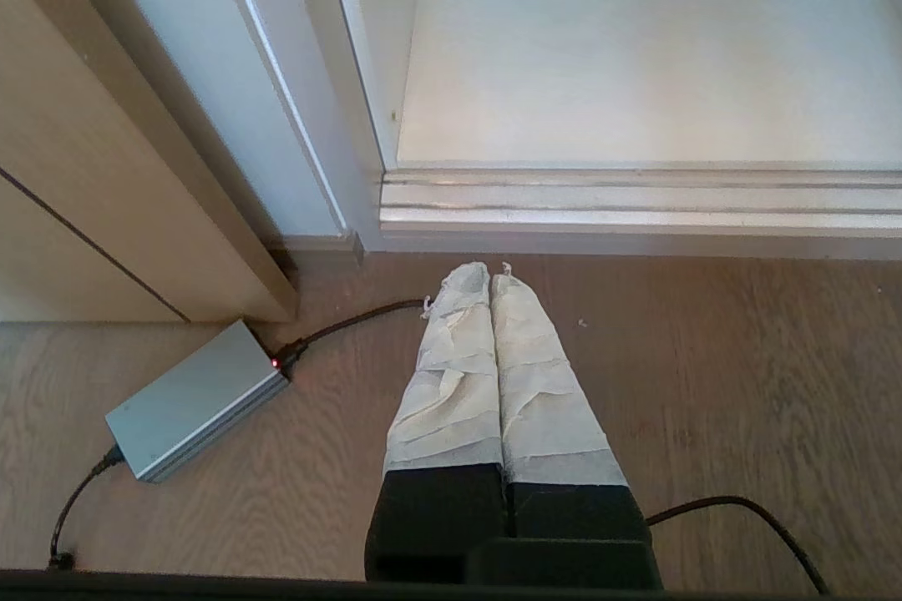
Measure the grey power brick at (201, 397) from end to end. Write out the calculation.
Real size ≈ 21.3 cm
Edges: (122, 455), (265, 352)
Size in the image = sqrt((265 - 122)^2 + (455 - 352)^2) = 176 px
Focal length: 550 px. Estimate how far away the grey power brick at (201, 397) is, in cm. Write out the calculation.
Depth = focal length * real size / size in the image = 550 * 21.3 / 176 = 66.6 cm
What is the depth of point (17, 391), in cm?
79.1
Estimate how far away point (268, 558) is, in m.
0.67
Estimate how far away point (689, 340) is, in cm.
73.3
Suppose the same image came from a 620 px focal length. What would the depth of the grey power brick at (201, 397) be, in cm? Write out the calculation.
Depth = focal length * real size / size in the image = 620 * 21.3 / 176 = 75.0 cm
